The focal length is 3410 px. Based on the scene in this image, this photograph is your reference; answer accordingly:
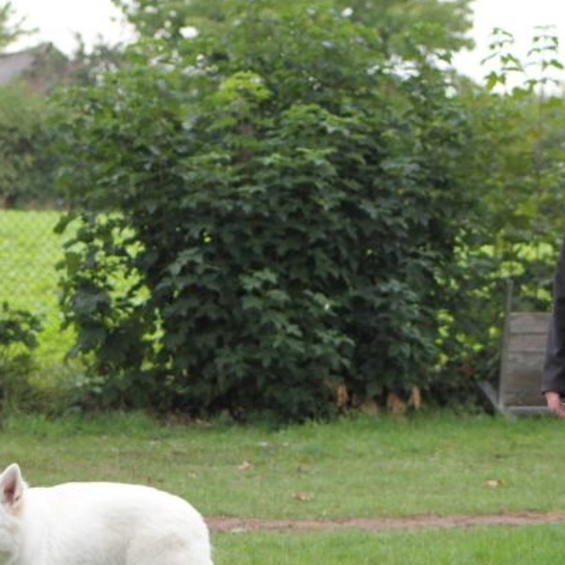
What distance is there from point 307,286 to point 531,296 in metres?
2.92

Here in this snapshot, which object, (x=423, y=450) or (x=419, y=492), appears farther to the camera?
(x=423, y=450)

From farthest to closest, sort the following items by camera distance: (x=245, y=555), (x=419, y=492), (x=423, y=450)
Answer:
(x=423, y=450), (x=419, y=492), (x=245, y=555)

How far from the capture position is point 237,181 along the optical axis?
106 ft

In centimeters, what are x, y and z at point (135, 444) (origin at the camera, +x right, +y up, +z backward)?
(-128, -142, -2984)

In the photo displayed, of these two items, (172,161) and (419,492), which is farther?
(172,161)

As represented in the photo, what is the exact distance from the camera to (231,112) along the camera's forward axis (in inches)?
1286

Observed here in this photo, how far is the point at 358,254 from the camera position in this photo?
33353 millimetres

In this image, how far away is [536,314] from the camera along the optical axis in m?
33.7

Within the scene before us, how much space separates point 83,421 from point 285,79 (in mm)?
4086

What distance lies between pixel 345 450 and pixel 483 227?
18.9ft

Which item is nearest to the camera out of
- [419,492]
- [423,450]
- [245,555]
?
[245,555]

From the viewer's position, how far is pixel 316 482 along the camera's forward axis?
25.8 metres

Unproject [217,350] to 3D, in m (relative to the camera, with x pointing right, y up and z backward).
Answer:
(-0.61, -0.64, -32.15)

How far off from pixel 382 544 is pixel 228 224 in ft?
40.0

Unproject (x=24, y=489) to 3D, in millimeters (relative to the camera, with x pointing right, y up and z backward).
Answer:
(-962, -773, -12708)

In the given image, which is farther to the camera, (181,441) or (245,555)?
(181,441)

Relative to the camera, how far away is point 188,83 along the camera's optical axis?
3314 centimetres

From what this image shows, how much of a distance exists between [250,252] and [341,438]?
2866 millimetres

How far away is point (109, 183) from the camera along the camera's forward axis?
32557mm

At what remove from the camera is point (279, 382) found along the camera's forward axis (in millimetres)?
32426

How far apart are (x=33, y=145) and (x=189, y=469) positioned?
36.5 m

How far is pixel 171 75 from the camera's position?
32.8 metres
